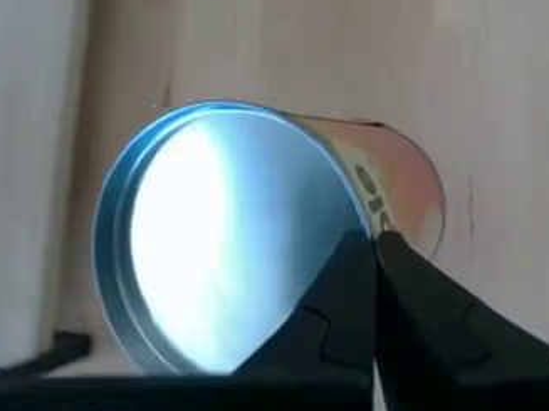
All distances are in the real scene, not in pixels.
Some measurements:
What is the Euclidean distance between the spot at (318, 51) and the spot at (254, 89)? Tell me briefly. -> That's roughly 4.0 centimeters.
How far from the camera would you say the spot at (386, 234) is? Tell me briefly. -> That's 10.0 centimeters.
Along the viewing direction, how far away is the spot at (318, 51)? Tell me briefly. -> Its depth is about 28.6 centimeters.
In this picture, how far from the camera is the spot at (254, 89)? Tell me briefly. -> I'd estimate 29.4 centimeters.
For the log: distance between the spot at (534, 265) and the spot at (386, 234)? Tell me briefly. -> Estimated: 18.7 centimeters.
